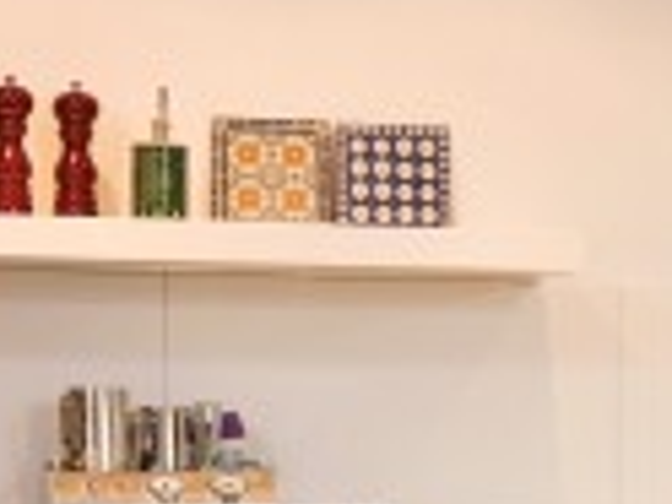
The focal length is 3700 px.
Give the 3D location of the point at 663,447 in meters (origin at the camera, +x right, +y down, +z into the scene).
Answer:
(0.39, 0.23, 4.41)

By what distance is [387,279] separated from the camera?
4.32 meters

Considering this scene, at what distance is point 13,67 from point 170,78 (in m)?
0.18

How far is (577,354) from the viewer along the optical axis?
438 centimetres

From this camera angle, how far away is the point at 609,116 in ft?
14.4

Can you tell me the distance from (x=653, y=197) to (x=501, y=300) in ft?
0.74

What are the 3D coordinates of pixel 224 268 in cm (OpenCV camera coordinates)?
(-12, 2, 418)

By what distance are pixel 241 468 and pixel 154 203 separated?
309 millimetres

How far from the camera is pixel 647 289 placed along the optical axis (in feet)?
14.4

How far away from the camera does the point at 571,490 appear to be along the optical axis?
4.38m

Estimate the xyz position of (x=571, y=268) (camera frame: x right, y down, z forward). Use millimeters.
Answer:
(264, 18, 4178)

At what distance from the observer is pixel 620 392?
4.39m

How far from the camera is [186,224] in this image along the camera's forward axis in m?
4.06

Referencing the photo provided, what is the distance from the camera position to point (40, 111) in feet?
13.9

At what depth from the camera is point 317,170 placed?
13.7 feet
